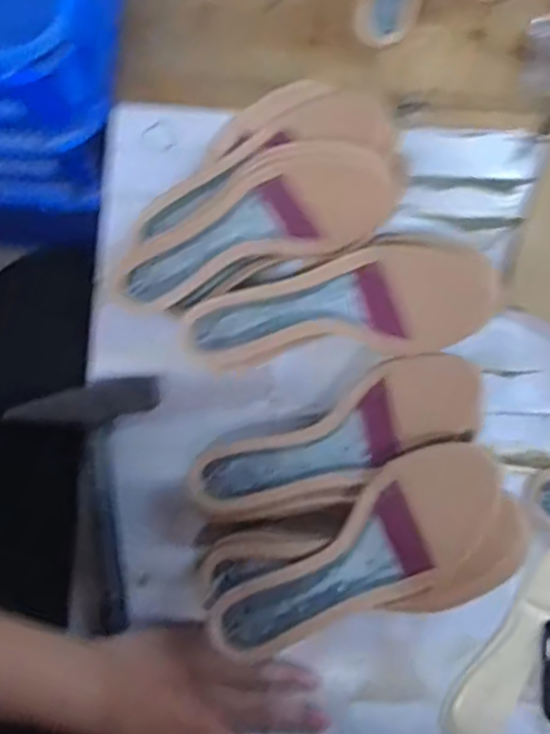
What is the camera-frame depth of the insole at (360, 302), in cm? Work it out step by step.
Edges: (183, 316), (501, 292)
Actual span across the line of sight ≈ 24.7 cm
Apparent span = sqrt((501 - 183)^2 + (316 - 292)^2) = 319 px
Focal length ≈ 710 px
Depth = focal length * actual span / apparent span = 710 * 24.7 / 319 = 55.0 cm
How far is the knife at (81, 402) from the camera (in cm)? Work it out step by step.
Edges: (8, 421), (156, 376)
Actual span across the line of sight ≈ 12.7 cm
Apparent span = sqrt((156 - 8)^2 + (421 - 376)^2) = 155 px
Depth = focal length * actual span / apparent span = 710 * 12.7 / 155 = 58.2 cm
